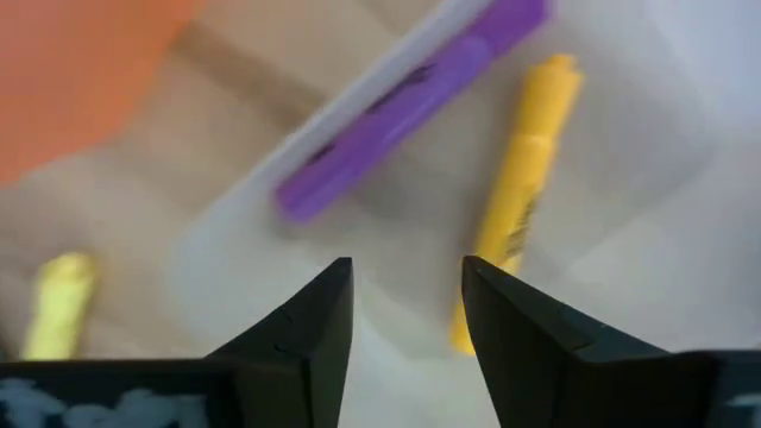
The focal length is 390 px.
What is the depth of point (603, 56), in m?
0.150
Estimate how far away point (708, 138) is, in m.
0.160
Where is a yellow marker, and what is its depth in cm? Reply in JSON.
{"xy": [67, 278], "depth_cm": 15.9}
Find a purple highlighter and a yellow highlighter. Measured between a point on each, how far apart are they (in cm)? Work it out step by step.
Purple highlighter: at (406, 107), depth ≈ 14.0 cm
Yellow highlighter: at (553, 79), depth ≈ 14.0 cm
Difference across the image ≈ 5.5 cm
Depth difference = 14.0 - 14.0 = 0.0 cm
Distance = √(difference across the image² + depth difference²) = √(5.5² + 0.0²) = 5.5 cm
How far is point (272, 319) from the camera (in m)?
0.069
